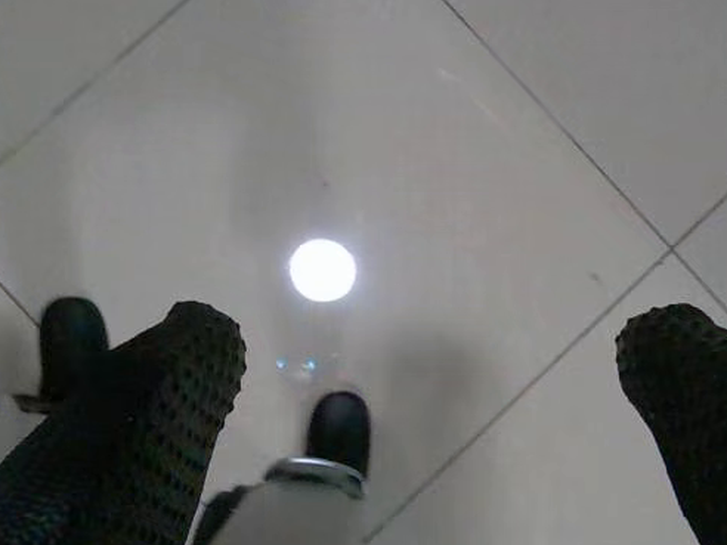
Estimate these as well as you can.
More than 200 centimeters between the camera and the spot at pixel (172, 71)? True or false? false
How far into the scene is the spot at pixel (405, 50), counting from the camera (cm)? 63.9
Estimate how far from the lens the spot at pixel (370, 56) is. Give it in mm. 639
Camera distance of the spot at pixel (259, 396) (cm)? 63.0
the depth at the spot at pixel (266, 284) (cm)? 63.1
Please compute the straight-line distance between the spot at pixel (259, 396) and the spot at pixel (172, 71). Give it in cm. 35.2
